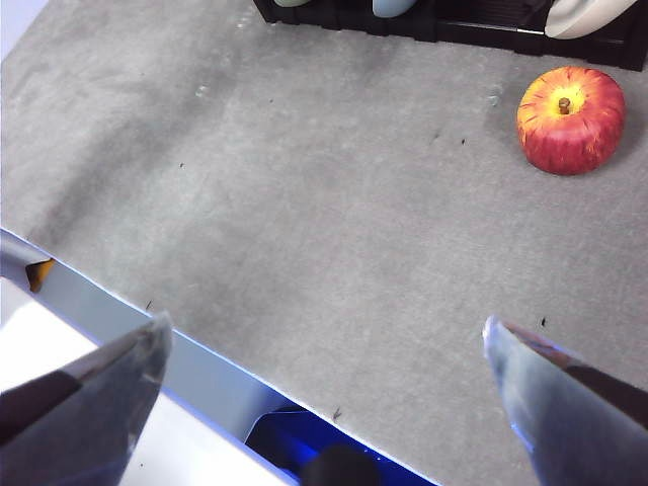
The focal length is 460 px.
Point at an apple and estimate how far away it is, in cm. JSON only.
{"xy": [569, 118], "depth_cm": 30.6}
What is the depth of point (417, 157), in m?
0.41
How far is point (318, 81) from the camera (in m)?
0.49
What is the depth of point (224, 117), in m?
0.52
